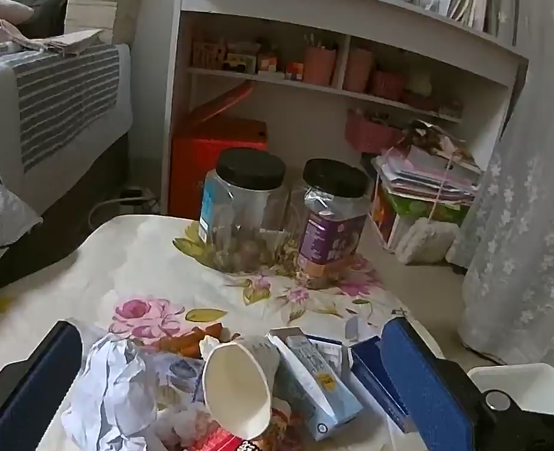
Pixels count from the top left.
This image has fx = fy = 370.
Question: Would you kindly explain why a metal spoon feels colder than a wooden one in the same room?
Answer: Metal conducts heat away from your hand faster than wood does.

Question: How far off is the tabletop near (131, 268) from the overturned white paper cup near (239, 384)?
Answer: Roughly 28.7 centimeters.

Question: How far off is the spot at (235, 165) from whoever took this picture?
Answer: Roughly 46.7 centimeters.

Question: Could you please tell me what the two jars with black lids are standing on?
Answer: The two jars are standing on a table covered with a floral cloth.

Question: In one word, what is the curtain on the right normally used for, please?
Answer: Privacy

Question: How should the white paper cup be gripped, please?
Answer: Gently, to avoid crushing it.

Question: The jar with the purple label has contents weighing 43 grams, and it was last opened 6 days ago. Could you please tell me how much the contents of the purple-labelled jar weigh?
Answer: 43 grams

